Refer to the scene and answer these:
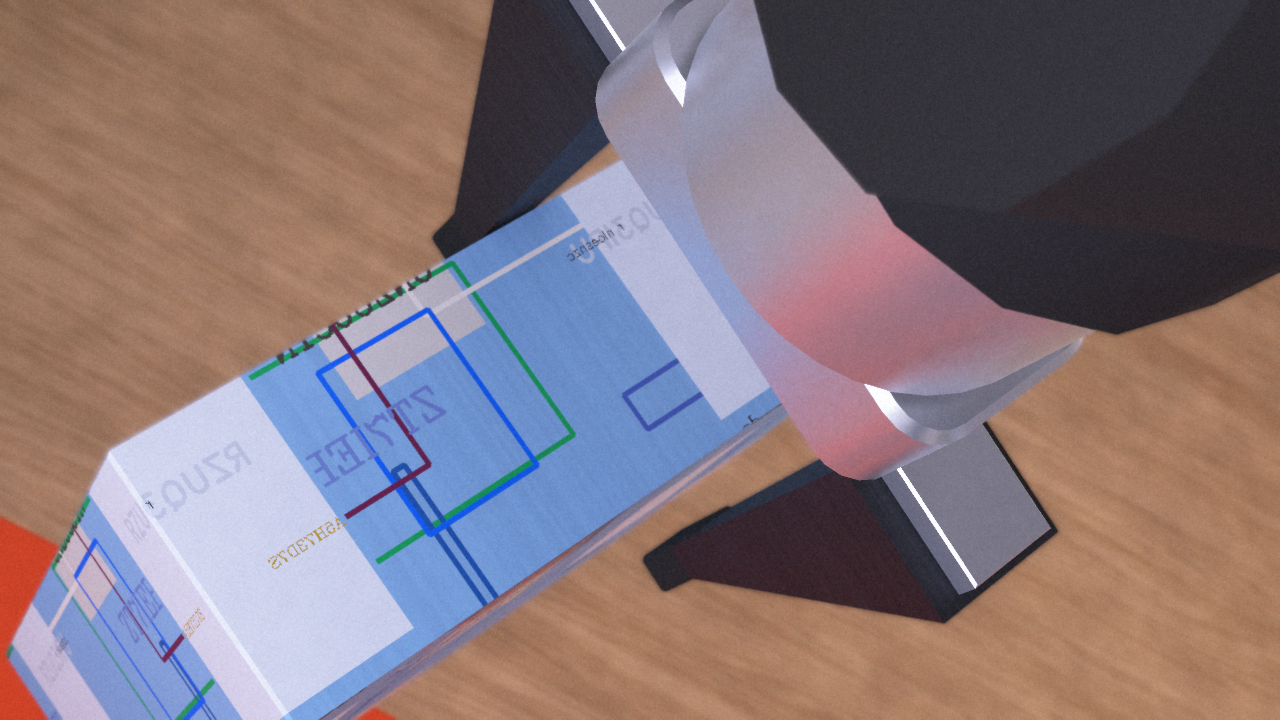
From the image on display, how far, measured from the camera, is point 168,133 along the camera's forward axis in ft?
6.339

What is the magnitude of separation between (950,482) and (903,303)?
0.070 m

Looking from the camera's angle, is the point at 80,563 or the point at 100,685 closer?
the point at 80,563

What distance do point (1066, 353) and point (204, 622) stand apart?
0.159 meters

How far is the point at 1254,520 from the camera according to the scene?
231.3cm

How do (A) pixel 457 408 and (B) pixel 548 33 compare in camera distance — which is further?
(A) pixel 457 408

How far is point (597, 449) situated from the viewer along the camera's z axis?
41.6cm

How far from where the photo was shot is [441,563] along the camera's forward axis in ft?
1.296

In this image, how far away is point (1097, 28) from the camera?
0.644 feet

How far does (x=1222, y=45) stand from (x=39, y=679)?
0.376 meters

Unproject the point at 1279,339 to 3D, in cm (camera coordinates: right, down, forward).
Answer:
(74.8, -2.4, 249.8)

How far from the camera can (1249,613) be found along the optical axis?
2.234m

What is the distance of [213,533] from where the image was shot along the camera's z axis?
38.1 centimetres

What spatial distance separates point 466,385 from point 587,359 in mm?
26

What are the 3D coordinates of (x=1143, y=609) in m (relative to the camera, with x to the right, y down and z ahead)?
(0.511, 0.253, 2.168)

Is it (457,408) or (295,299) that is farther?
(295,299)

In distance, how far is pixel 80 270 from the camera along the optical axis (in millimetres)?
1815
